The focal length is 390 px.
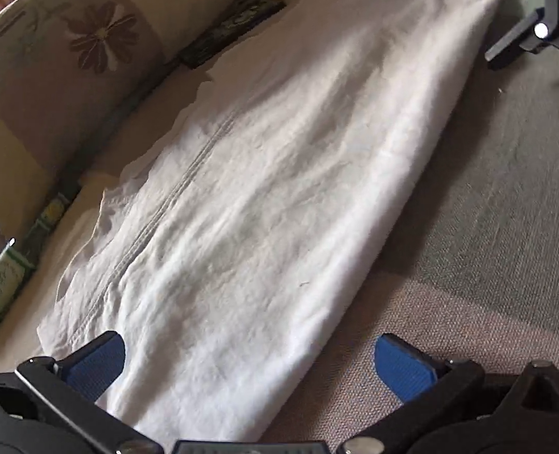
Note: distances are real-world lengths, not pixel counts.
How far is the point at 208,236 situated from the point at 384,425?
19.9 cm

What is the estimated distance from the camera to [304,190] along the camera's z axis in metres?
0.229

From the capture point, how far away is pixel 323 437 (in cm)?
14.4

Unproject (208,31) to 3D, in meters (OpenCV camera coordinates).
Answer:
(-0.101, -0.293, 0.515)

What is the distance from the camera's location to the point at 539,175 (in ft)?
0.512

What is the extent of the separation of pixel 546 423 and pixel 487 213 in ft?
0.399

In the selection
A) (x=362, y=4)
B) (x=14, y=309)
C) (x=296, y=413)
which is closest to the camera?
(x=296, y=413)

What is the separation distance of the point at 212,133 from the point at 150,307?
0.511ft

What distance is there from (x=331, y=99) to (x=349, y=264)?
135mm

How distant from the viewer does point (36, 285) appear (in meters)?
0.371

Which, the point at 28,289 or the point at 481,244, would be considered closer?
the point at 481,244

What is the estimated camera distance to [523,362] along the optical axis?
0.120 meters

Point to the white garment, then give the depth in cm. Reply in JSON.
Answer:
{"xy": [281, 185], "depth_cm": 24.2}

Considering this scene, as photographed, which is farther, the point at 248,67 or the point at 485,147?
the point at 248,67

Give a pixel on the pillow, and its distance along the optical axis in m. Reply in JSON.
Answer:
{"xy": [58, 67], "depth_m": 0.416}

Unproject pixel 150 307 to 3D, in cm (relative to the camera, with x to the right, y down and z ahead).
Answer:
(-8.2, 5.2, 23.4)

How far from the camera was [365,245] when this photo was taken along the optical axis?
176 millimetres

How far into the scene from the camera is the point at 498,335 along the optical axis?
13.2 centimetres

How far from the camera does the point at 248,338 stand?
0.189 meters
